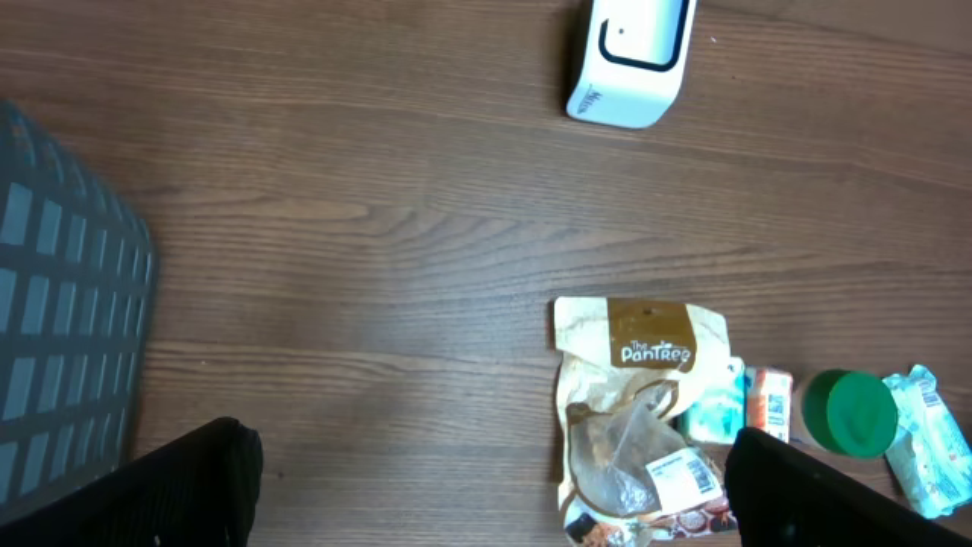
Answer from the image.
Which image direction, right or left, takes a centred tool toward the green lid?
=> Right
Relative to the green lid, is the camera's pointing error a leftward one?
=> Yes
